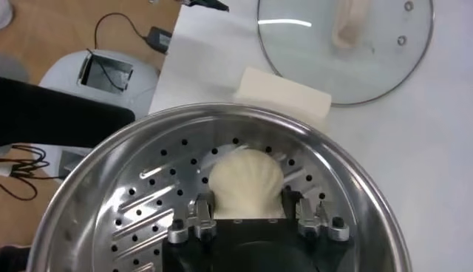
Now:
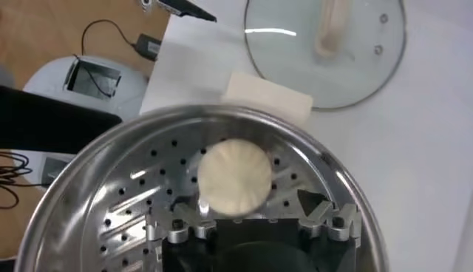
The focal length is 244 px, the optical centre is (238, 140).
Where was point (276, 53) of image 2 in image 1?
[291, 46]
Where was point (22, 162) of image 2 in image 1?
[40, 156]
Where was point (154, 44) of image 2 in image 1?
[165, 37]
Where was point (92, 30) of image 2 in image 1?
[104, 24]
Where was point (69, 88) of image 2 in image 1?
[82, 82]
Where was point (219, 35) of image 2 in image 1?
[230, 27]
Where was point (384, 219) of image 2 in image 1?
[404, 221]
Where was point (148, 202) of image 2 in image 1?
[159, 203]
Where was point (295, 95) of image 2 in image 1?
[313, 94]
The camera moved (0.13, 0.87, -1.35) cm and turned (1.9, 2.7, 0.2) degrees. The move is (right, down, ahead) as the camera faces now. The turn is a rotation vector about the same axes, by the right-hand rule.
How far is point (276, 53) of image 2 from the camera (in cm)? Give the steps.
In image 1: (291, 46)
Lens distortion: small
Corrected for the turn = (291, 46) rotated by (-1.9, -2.7, -0.2) degrees = (278, 56)
Parallax in y = 56 - 53 = 3 px, too small to triangulate
Depth by eye ≈ 41.5 cm
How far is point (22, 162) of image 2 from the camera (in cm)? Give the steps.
In image 1: (40, 156)
Lens distortion: small
Corrected for the turn = (40, 156) rotated by (-1.9, -2.7, -0.2) degrees = (20, 166)
Parallax in y = 166 - 162 = 4 px, too small to triangulate
Depth by eye ≈ 89.3 cm
